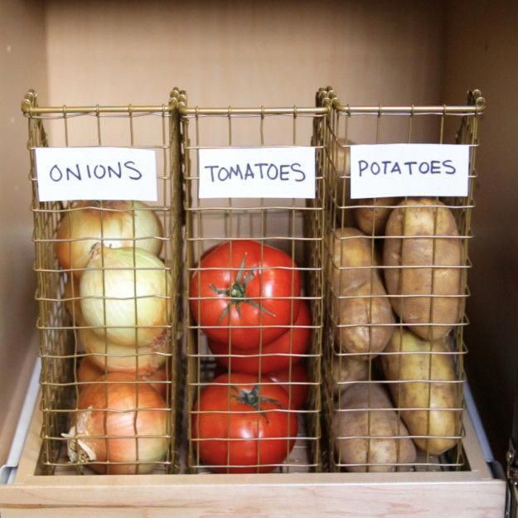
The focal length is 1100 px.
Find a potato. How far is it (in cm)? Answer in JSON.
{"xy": [424, 276], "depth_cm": 85.2}
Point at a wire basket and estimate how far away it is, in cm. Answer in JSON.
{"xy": [108, 347], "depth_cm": 88.3}
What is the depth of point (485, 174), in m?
0.974
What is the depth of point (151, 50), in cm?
109.0
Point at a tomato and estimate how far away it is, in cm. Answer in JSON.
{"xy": [244, 293], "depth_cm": 86.0}
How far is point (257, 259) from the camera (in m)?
0.871
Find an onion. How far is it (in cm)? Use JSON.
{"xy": [108, 232], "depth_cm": 89.1}
